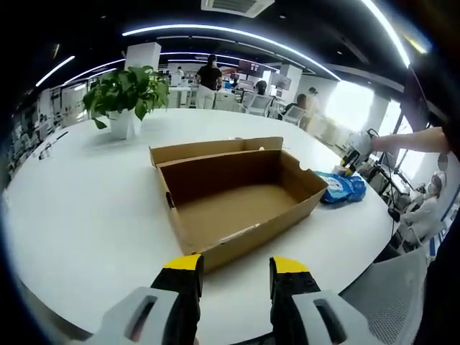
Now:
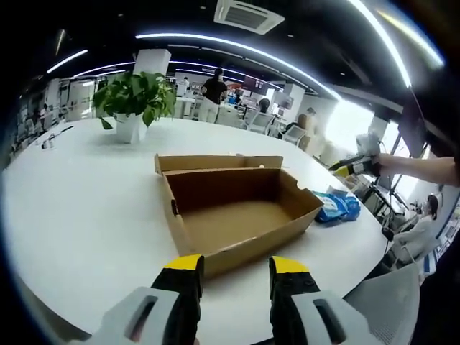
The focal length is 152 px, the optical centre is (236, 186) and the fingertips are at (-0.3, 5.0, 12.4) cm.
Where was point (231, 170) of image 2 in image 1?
[229, 155]
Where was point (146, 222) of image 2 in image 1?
[145, 217]
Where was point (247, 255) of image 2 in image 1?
[249, 244]
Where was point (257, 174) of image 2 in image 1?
[257, 157]
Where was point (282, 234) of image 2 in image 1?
[286, 220]
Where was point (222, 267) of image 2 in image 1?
[223, 258]
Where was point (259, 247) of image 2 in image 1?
[262, 235]
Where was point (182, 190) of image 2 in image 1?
[177, 181]
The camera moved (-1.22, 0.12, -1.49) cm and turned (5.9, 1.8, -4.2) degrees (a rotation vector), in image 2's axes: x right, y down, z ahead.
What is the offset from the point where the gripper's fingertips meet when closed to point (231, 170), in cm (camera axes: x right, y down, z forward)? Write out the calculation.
Same point in image 1: (229, 155)
Lens distortion: small
With the camera's turn undone = (229, 155) rotated by (-5.9, -1.8, 4.2) degrees = (226, 170)
Shift in x = 226 - 231 = -5 px, too small to triangulate
Estimated depth: about 30.7 cm
Right of the camera = (x - centre x) * depth / focal length = (231 - 236) * 30.7 / 152 = -1.0 cm
Down from the camera = (y - centre y) * depth / focal length = (170 - 186) * 30.7 / 152 = -3.2 cm
From the fingertips = (right, down, depth) - fingertips = (-1.0, -3.2, 30.7) - (-0.3, 5.0, 12.4) = (-0.7, -8.2, 18.3) cm
Is that point where the fingertips would close? no
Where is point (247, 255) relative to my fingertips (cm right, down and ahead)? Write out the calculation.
Same point in image 1: (249, 244)
Lens distortion: small
With the camera's turn undone = (249, 244) rotated by (-5.9, -1.8, 4.2) degrees = (240, 263)
Shift in y = 263 - 255 = 8 px, too small to triangulate
Estimated depth: about 21.2 cm
Right of the camera: about 1.7 cm
Down from the camera: about 10.3 cm
From the fingertips = (right, down, depth) - fingertips = (1.7, 10.3, 21.2) - (-0.3, 5.0, 12.4) = (2.0, 5.3, 8.8) cm
Is that point where the fingertips would close? no
